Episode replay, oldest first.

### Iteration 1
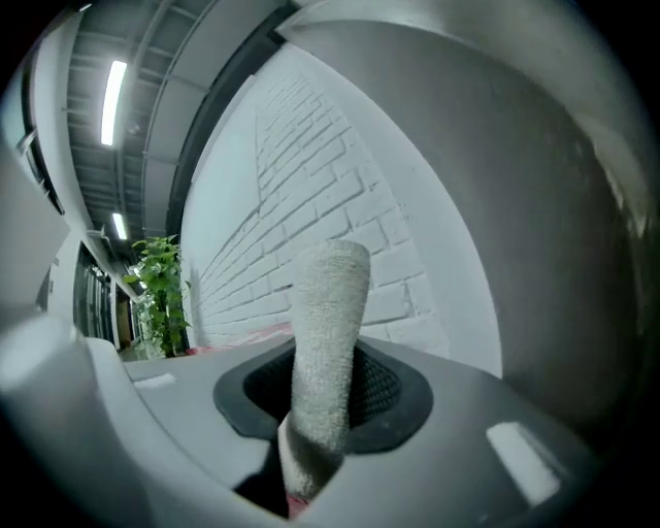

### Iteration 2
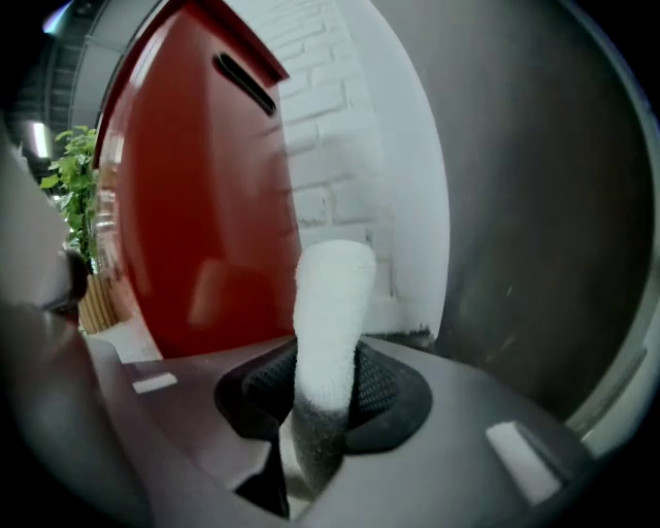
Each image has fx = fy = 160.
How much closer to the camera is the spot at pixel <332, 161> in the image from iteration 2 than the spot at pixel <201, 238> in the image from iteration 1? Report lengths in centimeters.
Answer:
83.0 centimetres
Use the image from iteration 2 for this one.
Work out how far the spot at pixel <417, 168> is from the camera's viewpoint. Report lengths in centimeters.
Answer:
18.2 centimetres
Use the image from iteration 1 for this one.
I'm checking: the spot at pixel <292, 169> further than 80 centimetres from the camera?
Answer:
Nope
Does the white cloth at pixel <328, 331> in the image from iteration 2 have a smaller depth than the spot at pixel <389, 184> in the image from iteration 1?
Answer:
Yep
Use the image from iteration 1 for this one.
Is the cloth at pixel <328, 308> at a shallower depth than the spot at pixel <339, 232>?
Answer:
Yep
